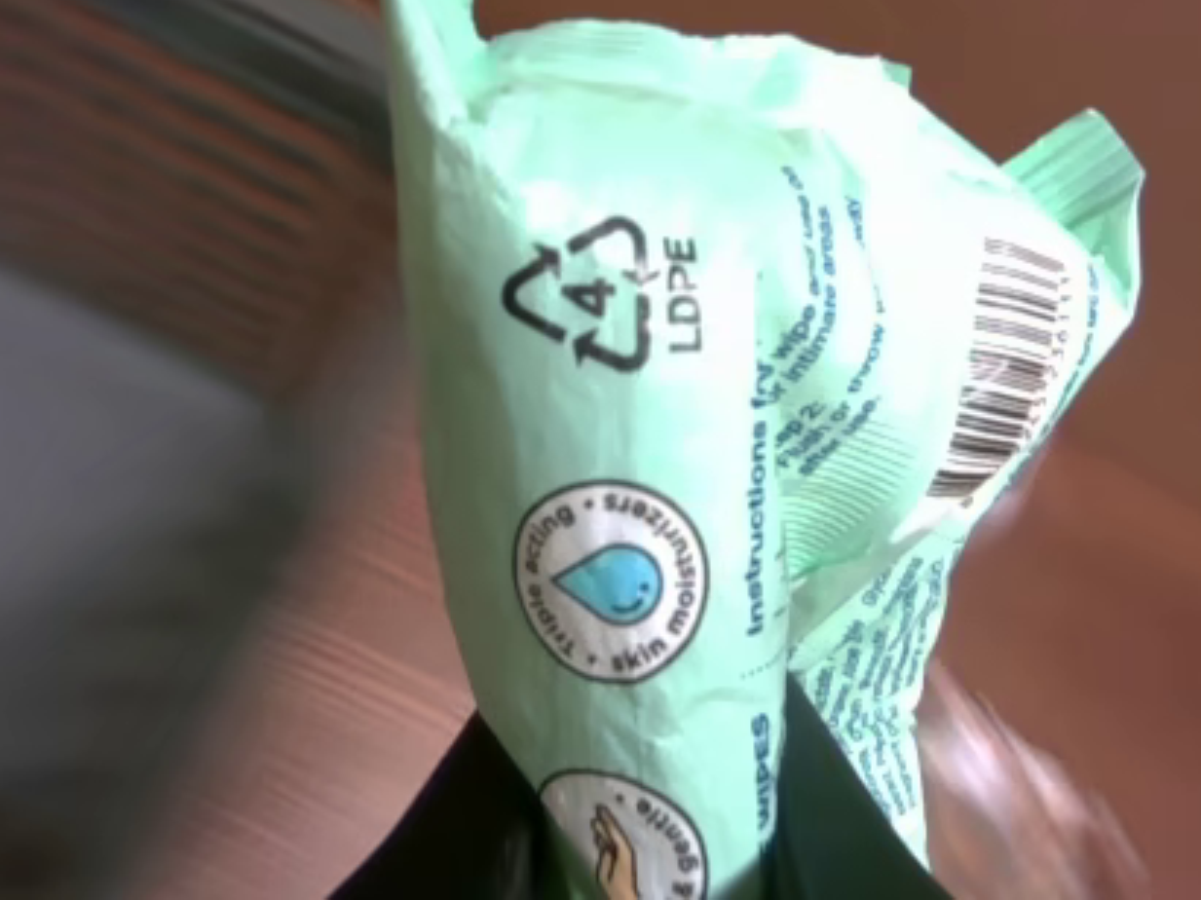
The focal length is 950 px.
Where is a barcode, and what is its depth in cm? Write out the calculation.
Position in the image: (1024, 296)
Endpoints: (985, 477), (1036, 252)
Apparent size = sqrt((1036 - 985)^2 + (477 - 252)^2) = 231 px
Actual size: about 2.4 cm
Distance = focal length * actual size / apparent size = 950 * 2.4 / 231 = 9.9 cm
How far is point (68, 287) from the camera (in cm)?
48.5
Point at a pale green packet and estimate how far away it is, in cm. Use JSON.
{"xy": [699, 217], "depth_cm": 6.3}
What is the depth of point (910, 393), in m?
0.086
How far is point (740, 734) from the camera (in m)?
0.064
